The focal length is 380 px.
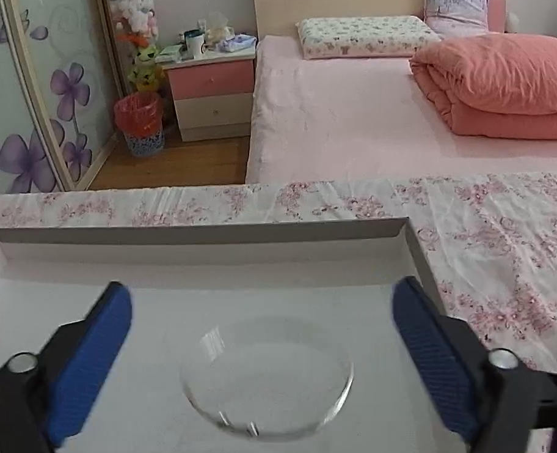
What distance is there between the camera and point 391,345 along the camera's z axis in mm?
199

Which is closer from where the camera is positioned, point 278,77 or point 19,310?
point 19,310

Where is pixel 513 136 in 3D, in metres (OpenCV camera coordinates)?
(0.689, -0.240, 0.924)

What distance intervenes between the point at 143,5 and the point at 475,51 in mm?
1603

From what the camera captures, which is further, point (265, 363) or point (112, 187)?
point (112, 187)

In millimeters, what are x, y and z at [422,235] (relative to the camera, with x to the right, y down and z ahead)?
(107, 9, 267)

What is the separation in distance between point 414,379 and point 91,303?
0.207m

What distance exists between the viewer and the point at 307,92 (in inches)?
49.74

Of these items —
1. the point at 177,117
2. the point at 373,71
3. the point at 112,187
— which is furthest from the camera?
the point at 177,117

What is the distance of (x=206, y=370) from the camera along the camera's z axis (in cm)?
19.5

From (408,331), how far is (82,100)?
1946mm

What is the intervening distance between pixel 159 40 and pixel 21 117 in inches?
40.22

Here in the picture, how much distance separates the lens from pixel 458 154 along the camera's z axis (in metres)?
0.909

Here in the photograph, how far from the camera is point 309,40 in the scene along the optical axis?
151.3 centimetres

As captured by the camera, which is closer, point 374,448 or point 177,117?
point 374,448

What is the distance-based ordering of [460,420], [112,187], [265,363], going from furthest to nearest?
[112,187] > [265,363] > [460,420]

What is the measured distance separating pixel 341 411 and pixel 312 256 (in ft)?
0.342

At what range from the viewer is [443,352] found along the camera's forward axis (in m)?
0.082

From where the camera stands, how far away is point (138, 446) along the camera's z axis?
6.28 inches

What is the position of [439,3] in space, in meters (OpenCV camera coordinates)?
(0.863, -1.133, 1.589)

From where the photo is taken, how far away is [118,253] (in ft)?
0.828

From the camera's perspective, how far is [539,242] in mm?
244

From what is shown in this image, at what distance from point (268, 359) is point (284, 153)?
814 mm
